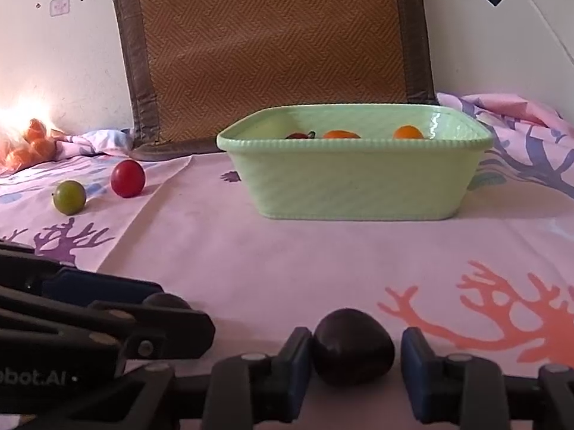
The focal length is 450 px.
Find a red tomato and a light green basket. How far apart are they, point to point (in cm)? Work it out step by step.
Red tomato: pixel (128, 179), depth ≈ 31.7 cm
Light green basket: pixel (376, 176), depth ≈ 25.1 cm
Gap in the image plane ≈ 19.0 cm
Depth gap = 31.7 − 25.1 = 6.6 cm
Distance = √(gap in the image plane² + depth gap²) = √(19.0² + 6.6²) = 20.1 cm
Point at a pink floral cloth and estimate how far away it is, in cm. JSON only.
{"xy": [567, 256], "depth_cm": 22.8}
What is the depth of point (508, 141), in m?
0.455
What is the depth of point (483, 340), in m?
0.171
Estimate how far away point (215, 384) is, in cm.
8.0
